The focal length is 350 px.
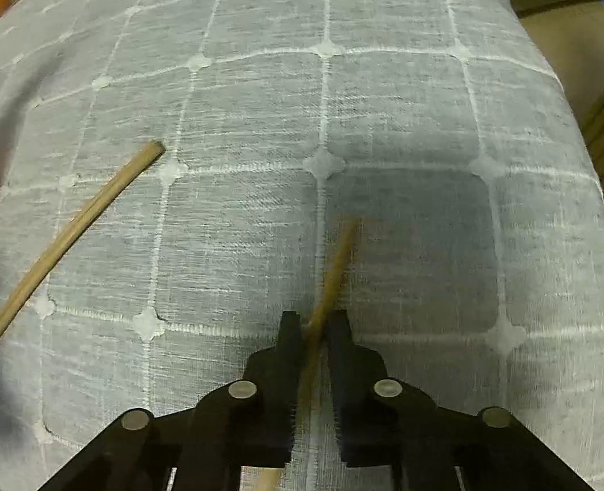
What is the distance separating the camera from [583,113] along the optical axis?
0.443 metres

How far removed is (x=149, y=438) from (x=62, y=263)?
13.1 centimetres

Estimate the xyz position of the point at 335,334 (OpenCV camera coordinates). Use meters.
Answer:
(0.010, 0.028, 0.107)

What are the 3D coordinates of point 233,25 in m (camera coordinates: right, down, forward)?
(-0.041, -0.128, 0.173)

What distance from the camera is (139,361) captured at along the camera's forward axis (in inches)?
5.30

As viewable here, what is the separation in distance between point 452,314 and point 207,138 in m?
0.131

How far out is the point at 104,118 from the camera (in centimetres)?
17.1

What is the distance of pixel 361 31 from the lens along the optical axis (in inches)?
6.26

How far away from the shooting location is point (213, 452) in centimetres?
5.9

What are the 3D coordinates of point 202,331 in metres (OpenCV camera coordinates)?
(-0.040, 0.034, 0.134)

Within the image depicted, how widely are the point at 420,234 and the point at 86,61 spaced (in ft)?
0.793

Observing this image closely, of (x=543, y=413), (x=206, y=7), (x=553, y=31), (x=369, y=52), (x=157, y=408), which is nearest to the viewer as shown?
(x=543, y=413)

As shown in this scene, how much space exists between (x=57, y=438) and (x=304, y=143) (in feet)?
0.640

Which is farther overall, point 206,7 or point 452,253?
point 206,7

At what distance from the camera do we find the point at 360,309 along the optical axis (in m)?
0.127

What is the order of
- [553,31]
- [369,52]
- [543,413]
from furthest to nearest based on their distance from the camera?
[553,31] > [369,52] > [543,413]

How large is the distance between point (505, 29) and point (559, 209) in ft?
0.360

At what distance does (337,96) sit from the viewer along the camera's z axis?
151 mm

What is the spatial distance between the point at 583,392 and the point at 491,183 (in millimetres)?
100

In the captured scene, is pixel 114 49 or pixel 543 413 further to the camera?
pixel 114 49

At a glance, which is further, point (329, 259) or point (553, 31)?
point (553, 31)

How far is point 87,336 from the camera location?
0.461 feet

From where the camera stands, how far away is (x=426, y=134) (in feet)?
0.459
